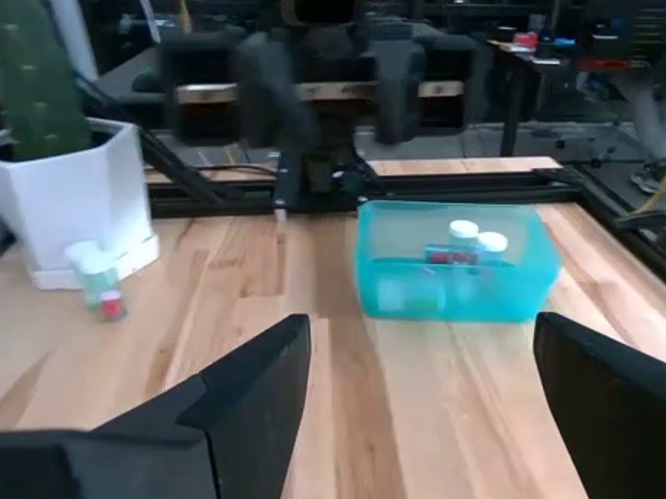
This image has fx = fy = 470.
Operator: Which lies at the greater depth: the surface at <550, 102> or the surface at <189, 350>?
Robot: The surface at <550, 102>
Operator: Order the surface at <644, 54> and the surface at <125, 137> by distance to the camera: which is closest?
Robot: The surface at <125, 137>
Operator: Which is further into the scene, the surface at <424, 395> or the surface at <138, 29>?
Robot: The surface at <138, 29>
Operator: Based on this photo, what's the distance between the surface at <424, 395> and the surface at <644, 54>?
Robot: 234.3 cm
Operator: i need the depth for the surface at <90, 388>
Robot: 37.5 cm
Operator: What's the as-the-crow-flies distance from the surface at <189, 350> to the surface at <138, 29>?
Robot: 345.8 cm
